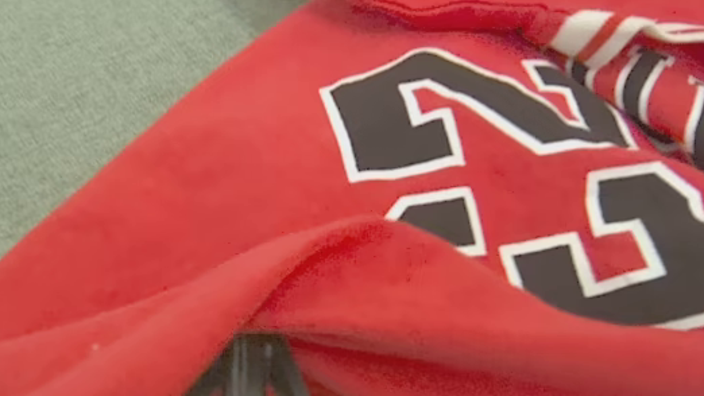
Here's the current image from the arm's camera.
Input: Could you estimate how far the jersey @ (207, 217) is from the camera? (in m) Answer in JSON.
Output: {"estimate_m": 0.156}
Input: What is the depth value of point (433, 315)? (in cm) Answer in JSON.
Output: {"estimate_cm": 11.7}
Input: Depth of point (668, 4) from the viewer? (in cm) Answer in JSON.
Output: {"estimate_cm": 20.4}
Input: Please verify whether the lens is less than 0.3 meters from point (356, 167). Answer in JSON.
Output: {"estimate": true}
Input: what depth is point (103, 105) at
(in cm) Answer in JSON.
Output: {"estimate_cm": 21.0}
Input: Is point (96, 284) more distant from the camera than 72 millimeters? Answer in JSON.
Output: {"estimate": true}
